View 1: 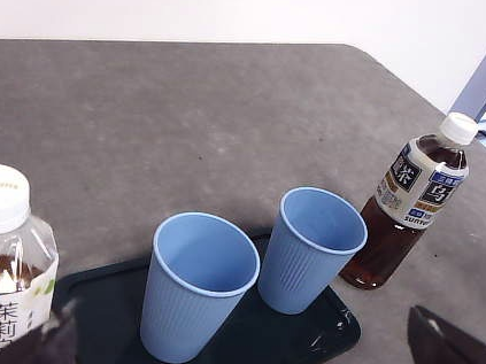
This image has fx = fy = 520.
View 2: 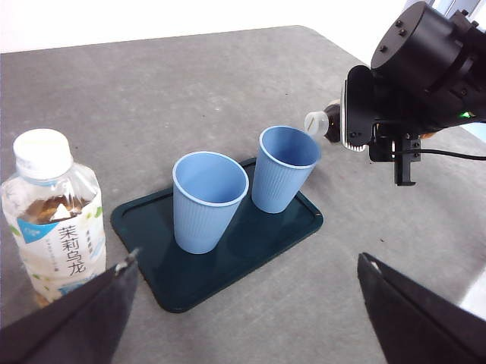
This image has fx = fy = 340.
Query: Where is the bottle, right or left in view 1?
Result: Right
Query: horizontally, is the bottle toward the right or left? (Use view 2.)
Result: Left
